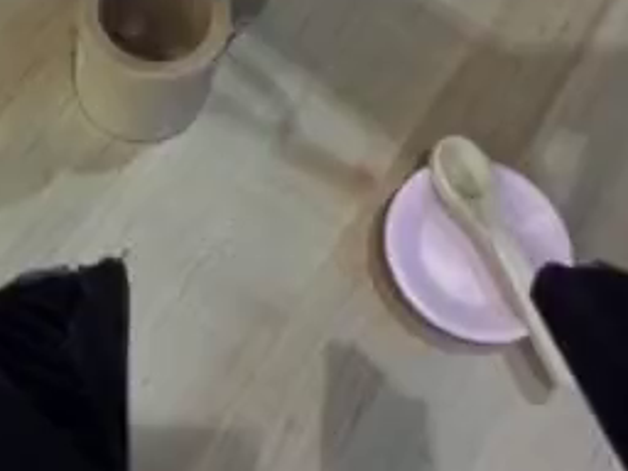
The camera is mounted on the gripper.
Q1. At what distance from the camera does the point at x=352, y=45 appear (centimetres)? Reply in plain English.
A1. Seen from the camera, the point at x=352, y=45 lies at a depth of 42.0 centimetres.

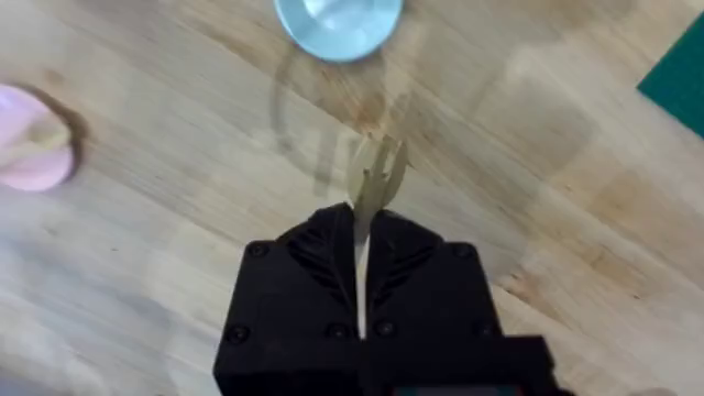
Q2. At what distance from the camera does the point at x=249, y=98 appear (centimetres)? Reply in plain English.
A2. Seen from the camera, the point at x=249, y=98 lies at a depth of 28.2 centimetres.

